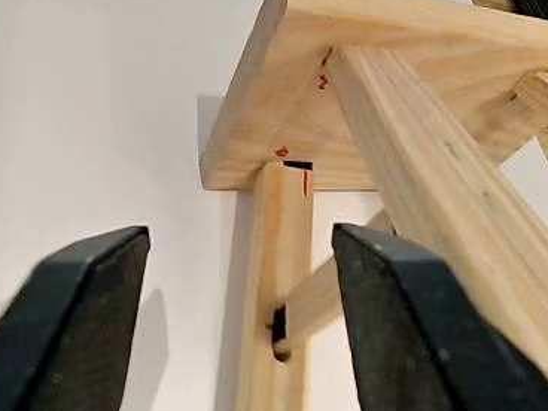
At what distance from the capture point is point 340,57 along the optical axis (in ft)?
0.579

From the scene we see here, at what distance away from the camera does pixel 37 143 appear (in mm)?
266

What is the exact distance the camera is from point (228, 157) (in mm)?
256

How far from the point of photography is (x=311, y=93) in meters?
0.208

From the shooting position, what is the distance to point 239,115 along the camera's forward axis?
0.220m

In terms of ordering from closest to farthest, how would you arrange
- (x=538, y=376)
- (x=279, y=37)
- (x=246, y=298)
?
1. (x=538, y=376)
2. (x=279, y=37)
3. (x=246, y=298)

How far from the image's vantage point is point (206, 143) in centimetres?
30.9

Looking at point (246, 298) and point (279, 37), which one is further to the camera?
point (246, 298)

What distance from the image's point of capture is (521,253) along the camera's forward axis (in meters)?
0.117

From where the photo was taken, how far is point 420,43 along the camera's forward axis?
18.9 centimetres

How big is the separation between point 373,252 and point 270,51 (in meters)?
0.120

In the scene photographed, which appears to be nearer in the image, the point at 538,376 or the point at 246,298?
the point at 538,376

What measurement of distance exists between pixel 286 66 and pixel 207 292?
0.463 feet

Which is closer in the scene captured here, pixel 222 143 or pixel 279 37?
pixel 279 37

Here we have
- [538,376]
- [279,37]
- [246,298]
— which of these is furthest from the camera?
[246,298]

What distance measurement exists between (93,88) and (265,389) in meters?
0.219

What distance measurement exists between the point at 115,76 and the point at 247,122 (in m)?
0.136

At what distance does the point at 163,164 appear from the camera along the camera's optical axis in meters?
0.290

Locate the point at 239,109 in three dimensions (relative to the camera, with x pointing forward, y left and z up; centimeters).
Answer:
(21.8, 1.7, 4.6)

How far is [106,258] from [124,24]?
1.006ft

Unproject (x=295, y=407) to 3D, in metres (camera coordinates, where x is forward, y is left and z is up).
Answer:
(0.232, -0.011, -0.103)

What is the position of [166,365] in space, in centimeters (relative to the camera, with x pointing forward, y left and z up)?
(24.1, 5.9, -8.7)

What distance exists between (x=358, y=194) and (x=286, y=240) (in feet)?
0.291
